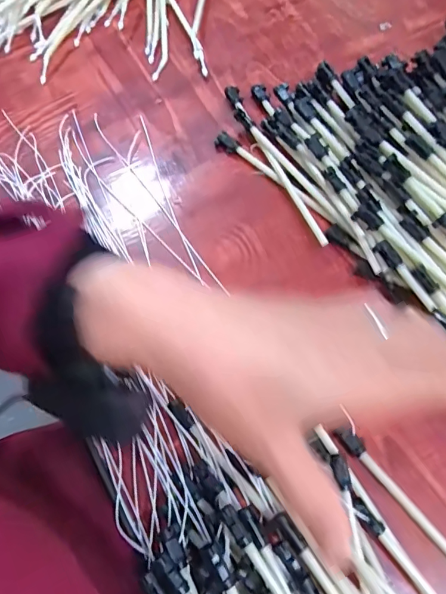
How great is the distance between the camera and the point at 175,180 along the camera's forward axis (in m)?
0.421

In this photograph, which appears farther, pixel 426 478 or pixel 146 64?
pixel 146 64

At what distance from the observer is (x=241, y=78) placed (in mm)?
468

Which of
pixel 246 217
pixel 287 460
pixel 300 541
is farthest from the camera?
pixel 246 217

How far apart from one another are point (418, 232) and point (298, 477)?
23.4 cm

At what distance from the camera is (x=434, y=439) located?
0.317m

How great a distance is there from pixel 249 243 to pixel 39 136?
239 millimetres

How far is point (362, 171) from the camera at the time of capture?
1.236ft

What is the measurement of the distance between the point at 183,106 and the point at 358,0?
0.245 metres

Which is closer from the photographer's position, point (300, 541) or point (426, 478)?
point (300, 541)

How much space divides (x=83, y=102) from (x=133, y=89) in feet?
0.174

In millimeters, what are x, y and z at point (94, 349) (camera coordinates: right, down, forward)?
(-58, 24, 198)

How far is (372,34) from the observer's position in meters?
0.499

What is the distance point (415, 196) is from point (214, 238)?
16.1cm

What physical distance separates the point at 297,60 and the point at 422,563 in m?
0.464

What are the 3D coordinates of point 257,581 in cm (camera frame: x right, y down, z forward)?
(1.9, 16.4, 25.4)

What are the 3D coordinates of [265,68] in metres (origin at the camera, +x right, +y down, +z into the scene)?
(0.042, -0.234, 0.476)

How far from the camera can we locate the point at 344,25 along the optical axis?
505 mm

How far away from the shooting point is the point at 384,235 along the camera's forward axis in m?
0.354

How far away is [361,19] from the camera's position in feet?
1.670

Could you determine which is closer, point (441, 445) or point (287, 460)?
point (287, 460)

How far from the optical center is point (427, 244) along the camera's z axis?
0.351 metres

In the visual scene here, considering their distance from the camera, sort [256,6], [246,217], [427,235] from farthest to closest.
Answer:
1. [256,6]
2. [246,217]
3. [427,235]
